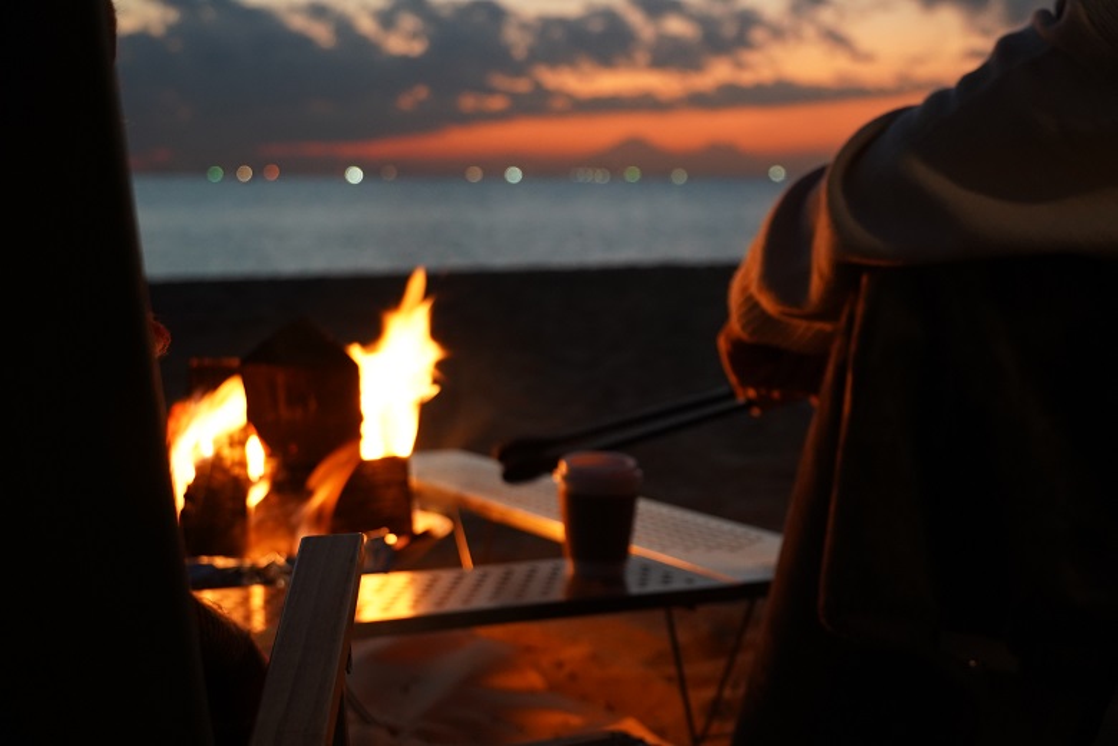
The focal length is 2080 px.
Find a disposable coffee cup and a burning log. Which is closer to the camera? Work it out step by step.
Disposable coffee cup: at (598, 511), depth ≈ 197.3 cm
Burning log: at (301, 396), depth ≈ 221.2 cm
Compare the depths: 197.3 < 221.2
Closer to the camera: disposable coffee cup
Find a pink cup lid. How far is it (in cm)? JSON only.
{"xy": [599, 472], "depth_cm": 197.0}
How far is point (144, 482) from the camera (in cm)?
116.7
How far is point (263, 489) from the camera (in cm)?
221.8
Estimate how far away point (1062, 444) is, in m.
1.64
